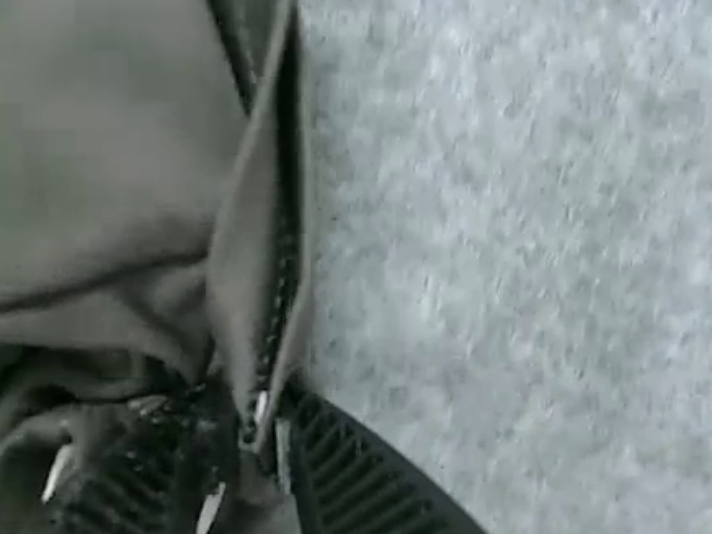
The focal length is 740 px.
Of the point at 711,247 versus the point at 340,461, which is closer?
the point at 340,461

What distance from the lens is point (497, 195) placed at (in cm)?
17.6

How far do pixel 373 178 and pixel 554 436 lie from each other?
0.242 ft

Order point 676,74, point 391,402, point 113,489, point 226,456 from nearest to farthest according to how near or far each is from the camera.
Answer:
point 113,489 → point 226,456 → point 391,402 → point 676,74

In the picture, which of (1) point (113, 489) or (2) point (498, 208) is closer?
(1) point (113, 489)

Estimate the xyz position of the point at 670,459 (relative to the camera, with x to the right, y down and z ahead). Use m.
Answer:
(0.077, 0.047, 0.187)

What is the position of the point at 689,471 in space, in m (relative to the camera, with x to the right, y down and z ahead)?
(0.082, 0.051, 0.189)

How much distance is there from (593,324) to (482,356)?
3.1 centimetres

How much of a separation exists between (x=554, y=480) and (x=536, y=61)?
0.323ft

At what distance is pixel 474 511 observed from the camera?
0.547 feet

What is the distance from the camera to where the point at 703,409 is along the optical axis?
0.632 feet

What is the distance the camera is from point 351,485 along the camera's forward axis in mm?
104

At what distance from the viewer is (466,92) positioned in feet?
0.574

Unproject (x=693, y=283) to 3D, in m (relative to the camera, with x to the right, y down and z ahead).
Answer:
(0.084, 0.004, 0.194)

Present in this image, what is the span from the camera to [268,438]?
0.124m

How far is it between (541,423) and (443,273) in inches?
1.67

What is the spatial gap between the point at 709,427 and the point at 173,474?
146 millimetres

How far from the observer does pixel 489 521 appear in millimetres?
168

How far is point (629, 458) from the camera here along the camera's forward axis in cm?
18.3

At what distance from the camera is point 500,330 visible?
17.4cm

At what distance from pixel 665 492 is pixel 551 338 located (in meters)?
0.048

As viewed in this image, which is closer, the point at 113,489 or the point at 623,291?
the point at 113,489

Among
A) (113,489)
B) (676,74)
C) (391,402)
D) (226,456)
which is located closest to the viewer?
(113,489)
